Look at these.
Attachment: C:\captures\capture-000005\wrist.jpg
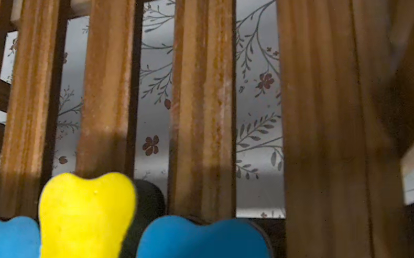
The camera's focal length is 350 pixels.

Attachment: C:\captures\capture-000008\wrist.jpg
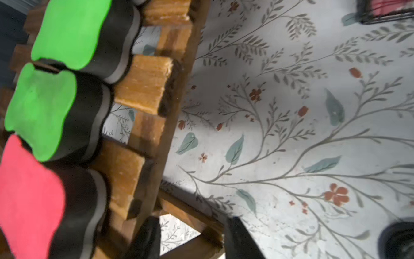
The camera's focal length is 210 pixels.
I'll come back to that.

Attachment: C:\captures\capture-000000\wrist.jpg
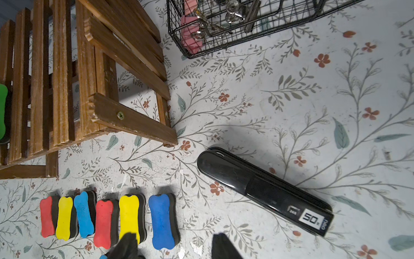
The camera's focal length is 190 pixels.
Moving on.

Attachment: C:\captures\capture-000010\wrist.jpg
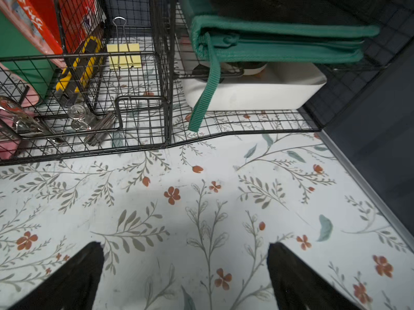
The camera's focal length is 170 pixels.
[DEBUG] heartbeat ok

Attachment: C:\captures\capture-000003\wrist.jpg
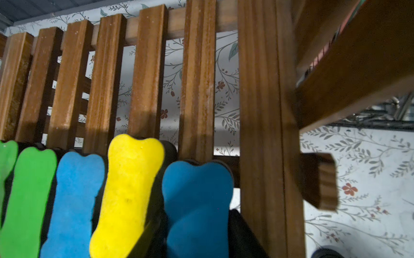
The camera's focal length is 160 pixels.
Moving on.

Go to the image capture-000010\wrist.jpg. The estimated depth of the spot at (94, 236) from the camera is 14.4 cm.
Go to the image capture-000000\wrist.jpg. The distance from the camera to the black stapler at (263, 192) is 21.1 cm.
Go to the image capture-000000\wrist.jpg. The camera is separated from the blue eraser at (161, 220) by 25.9 cm.
